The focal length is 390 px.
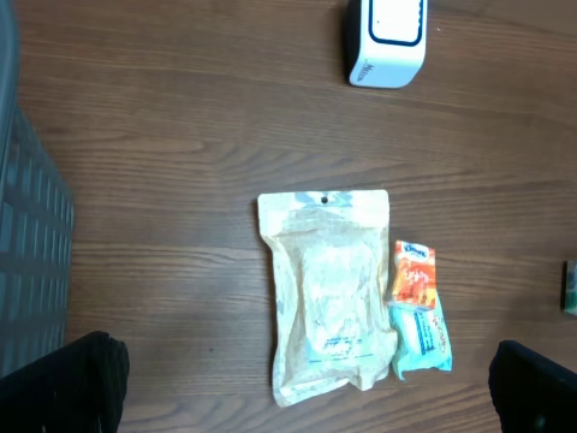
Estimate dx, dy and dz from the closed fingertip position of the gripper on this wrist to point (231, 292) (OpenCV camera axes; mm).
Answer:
(-66, 51, 342)

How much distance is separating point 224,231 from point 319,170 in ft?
0.458

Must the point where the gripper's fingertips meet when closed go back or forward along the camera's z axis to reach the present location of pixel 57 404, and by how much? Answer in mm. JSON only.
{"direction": "back", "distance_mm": 18}

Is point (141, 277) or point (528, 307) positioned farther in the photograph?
point (528, 307)

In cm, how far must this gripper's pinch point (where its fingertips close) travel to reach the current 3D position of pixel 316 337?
33.7

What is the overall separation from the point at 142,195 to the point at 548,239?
553 millimetres

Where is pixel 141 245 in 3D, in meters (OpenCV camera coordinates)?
(-0.157, 0.032, 0.425)

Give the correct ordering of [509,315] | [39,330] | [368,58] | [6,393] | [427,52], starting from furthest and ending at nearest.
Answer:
[427,52] > [509,315] > [368,58] > [39,330] > [6,393]

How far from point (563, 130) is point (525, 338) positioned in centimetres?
33.1

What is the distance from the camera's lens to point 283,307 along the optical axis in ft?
1.377

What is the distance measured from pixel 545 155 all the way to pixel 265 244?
1.483ft

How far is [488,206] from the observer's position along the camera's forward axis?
1.756 feet

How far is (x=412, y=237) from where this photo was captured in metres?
0.500

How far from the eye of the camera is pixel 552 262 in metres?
0.543

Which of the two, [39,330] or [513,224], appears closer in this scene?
[39,330]

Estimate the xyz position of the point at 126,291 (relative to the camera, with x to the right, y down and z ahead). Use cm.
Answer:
(-16.8, 7.9, 41.3)

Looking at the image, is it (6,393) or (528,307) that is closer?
(6,393)

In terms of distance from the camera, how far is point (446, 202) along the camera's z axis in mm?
520

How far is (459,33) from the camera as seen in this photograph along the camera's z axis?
22.78 inches

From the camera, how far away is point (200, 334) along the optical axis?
0.422 m

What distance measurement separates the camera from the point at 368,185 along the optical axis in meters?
0.498

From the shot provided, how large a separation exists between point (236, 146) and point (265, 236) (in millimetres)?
115

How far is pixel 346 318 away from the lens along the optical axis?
0.428 metres

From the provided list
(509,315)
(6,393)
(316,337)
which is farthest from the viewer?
(509,315)

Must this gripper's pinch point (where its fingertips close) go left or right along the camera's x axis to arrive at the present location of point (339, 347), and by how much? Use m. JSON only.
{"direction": "right", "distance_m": 0.052}

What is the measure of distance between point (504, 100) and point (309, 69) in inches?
12.09

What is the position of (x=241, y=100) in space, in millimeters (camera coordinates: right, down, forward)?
(-58, -142, 480)
